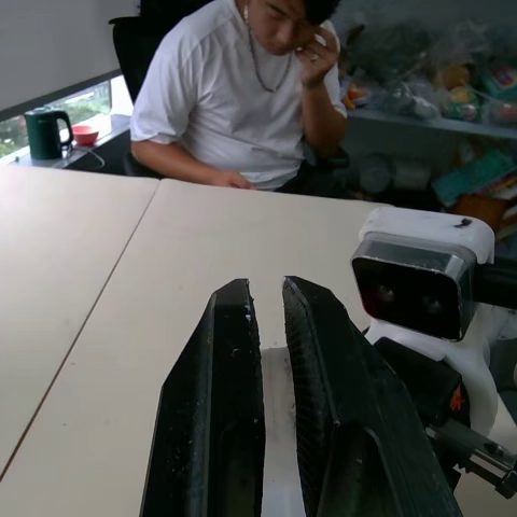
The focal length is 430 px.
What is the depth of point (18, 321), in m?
0.399
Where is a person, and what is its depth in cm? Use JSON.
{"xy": [241, 98], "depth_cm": 95.2}
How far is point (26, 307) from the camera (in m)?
0.417
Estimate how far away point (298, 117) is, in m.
1.038
